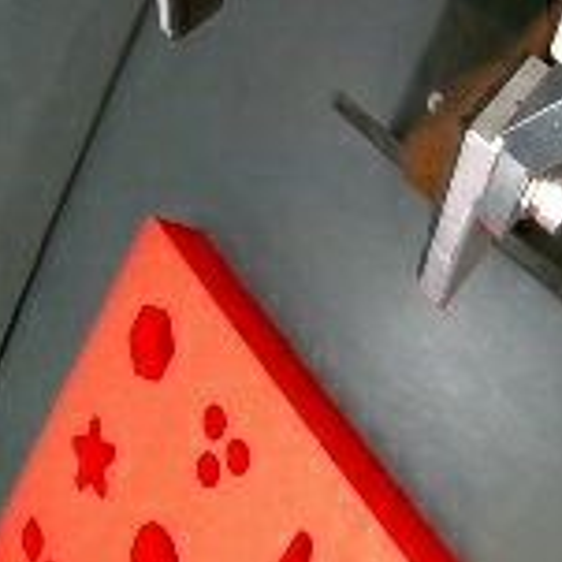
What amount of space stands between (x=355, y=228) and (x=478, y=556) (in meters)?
0.15

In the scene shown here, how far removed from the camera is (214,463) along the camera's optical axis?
0.34 metres

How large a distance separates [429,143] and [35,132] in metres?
0.32

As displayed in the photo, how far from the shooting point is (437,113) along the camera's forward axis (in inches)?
9.65

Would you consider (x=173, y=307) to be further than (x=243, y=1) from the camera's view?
No

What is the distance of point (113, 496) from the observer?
14.10 inches

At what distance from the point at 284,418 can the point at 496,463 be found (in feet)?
0.36

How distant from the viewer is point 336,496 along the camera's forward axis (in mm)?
291

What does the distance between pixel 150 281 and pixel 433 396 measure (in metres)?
0.17

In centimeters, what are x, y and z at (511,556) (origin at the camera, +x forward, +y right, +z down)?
(29.8, 11.5, 10.3)

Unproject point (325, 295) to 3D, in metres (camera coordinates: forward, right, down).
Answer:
(0.354, 0.027, 0.006)

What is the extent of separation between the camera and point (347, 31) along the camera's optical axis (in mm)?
357

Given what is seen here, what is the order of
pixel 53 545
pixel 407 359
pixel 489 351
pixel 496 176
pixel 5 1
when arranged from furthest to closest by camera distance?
1. pixel 5 1
2. pixel 53 545
3. pixel 407 359
4. pixel 489 351
5. pixel 496 176

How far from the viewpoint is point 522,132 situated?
9.7 cm

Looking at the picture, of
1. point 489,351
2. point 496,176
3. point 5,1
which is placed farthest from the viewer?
point 5,1

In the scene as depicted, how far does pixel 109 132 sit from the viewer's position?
0.45 meters

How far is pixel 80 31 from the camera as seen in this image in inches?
16.71

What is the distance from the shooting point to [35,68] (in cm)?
42.5

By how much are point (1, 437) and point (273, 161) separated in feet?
0.97

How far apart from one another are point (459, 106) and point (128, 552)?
0.869 ft

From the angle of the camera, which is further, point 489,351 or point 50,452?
point 50,452

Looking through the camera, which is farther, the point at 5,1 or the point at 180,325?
the point at 5,1

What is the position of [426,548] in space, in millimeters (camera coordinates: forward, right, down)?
(296, 72, 100)
